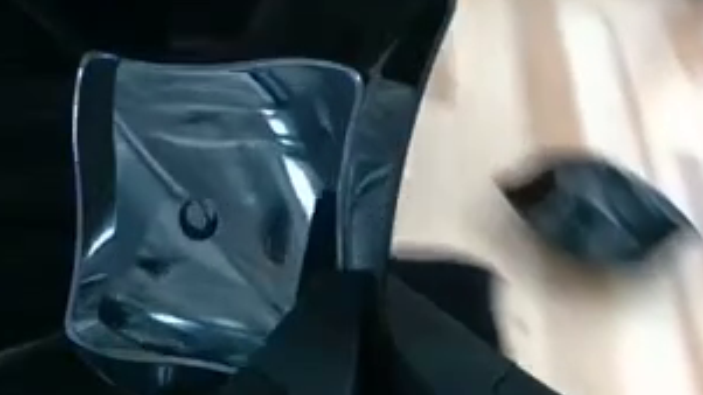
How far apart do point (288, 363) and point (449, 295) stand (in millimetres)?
331

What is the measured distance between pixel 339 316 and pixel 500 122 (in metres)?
0.46

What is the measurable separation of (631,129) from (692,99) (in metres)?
0.07

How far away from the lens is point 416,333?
8.5 cm

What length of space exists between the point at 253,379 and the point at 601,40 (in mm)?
598

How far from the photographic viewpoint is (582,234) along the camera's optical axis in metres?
0.44

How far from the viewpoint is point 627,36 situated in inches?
24.55

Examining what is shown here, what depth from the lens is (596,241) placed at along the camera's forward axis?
1.444ft

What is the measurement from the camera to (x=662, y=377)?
0.41 m

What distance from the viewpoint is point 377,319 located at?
90 mm

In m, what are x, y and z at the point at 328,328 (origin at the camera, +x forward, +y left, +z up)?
(0.085, 0.003, -0.015)

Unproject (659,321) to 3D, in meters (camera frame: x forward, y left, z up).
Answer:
(0.432, -0.169, -0.068)

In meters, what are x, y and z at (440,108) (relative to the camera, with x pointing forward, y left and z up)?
(0.536, -0.061, 0.062)

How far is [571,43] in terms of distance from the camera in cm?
60.7

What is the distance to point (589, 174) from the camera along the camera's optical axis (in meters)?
0.46

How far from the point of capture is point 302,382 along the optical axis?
71 mm
